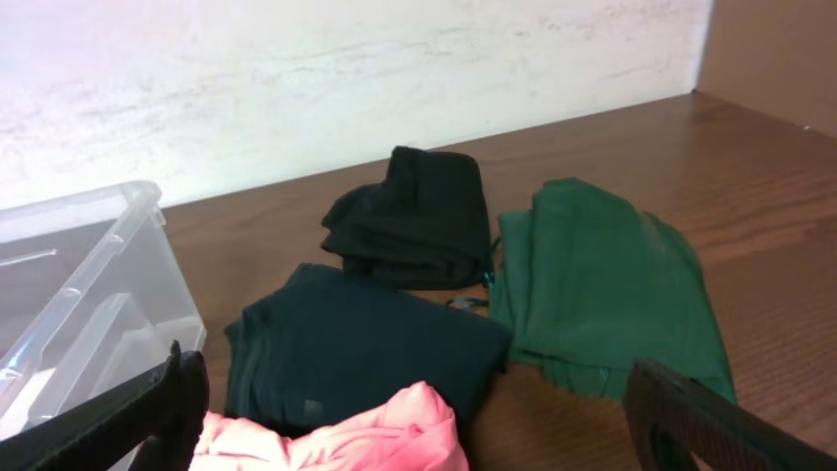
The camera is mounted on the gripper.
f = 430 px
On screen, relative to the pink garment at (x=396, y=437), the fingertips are higher.
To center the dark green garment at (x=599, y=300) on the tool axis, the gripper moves 4 in right and 3 in down.
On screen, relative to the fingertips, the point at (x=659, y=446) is lower.
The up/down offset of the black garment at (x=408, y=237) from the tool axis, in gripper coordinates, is 3 in down.
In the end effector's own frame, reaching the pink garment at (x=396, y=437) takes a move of 0 in left, 4 in down and 3 in forward.
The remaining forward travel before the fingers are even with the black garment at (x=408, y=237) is 9 in.
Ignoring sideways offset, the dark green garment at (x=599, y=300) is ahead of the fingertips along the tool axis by 6 in.
